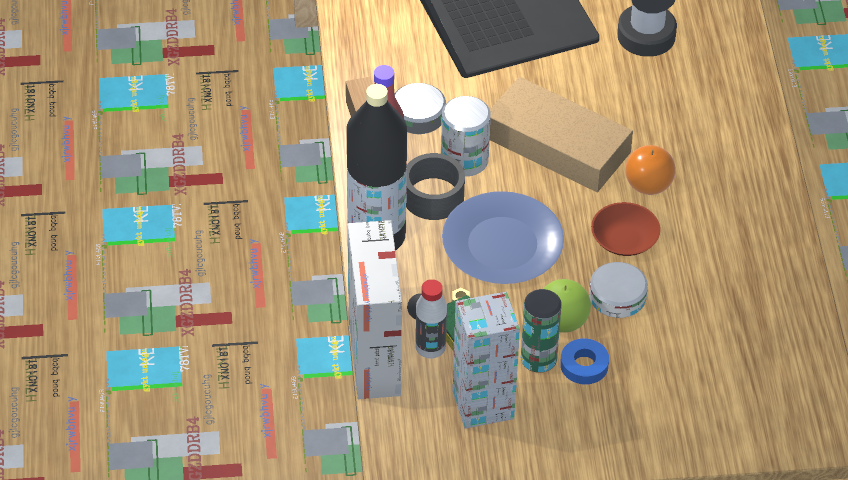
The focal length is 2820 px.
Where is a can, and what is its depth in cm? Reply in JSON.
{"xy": [466, 133], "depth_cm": 425.1}
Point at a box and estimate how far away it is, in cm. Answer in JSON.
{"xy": [374, 309], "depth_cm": 389.6}
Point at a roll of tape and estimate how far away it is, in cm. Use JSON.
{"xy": [581, 371], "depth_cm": 406.3}
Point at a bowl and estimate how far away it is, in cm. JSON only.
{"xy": [625, 228], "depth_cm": 426.1}
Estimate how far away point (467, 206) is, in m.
4.271
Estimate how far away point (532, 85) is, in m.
4.388
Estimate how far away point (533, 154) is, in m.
4.341
